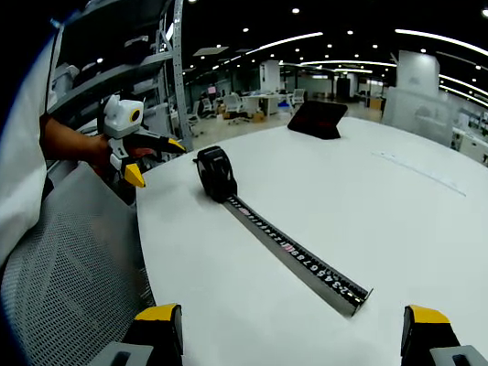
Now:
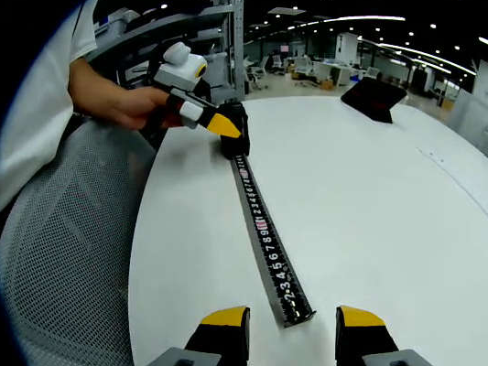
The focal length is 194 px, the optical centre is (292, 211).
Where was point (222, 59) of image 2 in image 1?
[163, 110]
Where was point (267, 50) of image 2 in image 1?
[196, 95]
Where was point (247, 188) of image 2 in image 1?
[256, 222]
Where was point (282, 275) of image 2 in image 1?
[329, 278]
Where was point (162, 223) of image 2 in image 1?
[184, 277]
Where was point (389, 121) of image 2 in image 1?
[337, 136]
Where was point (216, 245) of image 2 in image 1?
[255, 278]
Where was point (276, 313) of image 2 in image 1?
[339, 308]
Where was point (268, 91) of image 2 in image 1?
[205, 137]
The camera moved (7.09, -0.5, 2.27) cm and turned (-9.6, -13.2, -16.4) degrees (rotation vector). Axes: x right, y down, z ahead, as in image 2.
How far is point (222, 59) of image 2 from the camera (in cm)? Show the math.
Same point in image 1: (163, 110)
Lens distortion: too large to triangulate
Depth by eye ~ 88.2 cm
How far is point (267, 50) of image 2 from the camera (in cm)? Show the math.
Same point in image 1: (196, 95)
Lens distortion: too large to triangulate
Depth by eye ~ 423.8 cm
